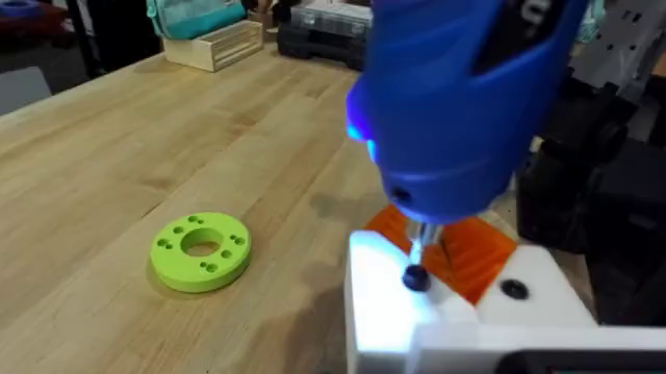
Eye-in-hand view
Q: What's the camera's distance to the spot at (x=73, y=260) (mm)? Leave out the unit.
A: 349
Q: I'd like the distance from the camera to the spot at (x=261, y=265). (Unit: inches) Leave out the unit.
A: 14.3
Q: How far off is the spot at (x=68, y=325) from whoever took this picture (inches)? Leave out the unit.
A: 11.7
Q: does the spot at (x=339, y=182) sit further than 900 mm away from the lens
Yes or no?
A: no
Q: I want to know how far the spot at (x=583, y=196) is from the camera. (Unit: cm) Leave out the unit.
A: 44.7
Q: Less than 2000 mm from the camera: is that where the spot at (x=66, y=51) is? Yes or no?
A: no
